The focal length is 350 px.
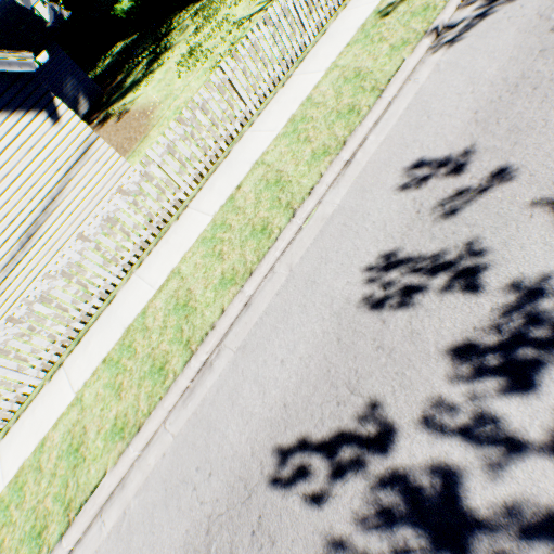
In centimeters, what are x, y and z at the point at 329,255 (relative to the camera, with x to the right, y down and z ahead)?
(72, -30, 478)

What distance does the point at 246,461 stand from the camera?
3806mm

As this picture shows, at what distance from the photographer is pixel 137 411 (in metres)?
4.99

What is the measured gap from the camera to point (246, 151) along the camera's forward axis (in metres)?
7.46

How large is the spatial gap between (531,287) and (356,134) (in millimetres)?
3645

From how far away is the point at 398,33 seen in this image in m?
6.70

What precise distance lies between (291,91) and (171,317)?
5632 mm

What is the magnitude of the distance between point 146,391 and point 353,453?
10.6 ft

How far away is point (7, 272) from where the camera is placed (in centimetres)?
857

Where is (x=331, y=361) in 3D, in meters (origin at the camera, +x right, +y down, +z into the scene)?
(0.62, 0.96, 3.90)

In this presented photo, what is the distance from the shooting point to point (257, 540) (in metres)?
3.31

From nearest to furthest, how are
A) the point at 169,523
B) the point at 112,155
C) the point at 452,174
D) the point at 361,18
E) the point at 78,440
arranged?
the point at 169,523 < the point at 452,174 < the point at 78,440 < the point at 361,18 < the point at 112,155

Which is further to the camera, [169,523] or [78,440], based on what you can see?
[78,440]

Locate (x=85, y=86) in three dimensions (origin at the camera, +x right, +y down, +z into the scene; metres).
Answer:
(-11.32, -11.26, 20.84)

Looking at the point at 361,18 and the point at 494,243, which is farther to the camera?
the point at 361,18

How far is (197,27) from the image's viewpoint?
1696 centimetres

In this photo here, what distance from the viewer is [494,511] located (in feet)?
8.32

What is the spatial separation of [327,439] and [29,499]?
193 inches

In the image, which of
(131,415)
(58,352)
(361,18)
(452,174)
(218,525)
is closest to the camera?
(218,525)

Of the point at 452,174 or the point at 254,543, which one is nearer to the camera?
the point at 254,543

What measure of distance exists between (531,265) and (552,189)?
0.94 m

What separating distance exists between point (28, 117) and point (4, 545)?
27.1ft

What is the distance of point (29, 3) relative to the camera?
231 ft
